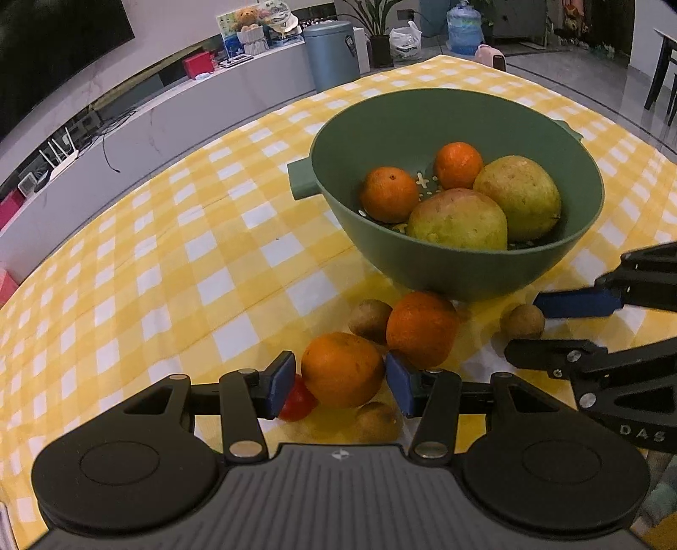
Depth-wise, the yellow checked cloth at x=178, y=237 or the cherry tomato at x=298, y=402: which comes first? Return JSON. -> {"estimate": "cherry tomato"}
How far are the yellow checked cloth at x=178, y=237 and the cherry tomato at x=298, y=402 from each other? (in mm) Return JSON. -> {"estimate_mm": 226}
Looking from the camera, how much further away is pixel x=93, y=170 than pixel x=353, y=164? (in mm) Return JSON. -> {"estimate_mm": 869}
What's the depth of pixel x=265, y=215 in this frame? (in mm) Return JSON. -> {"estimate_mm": 286}
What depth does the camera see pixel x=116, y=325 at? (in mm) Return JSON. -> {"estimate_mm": 240}
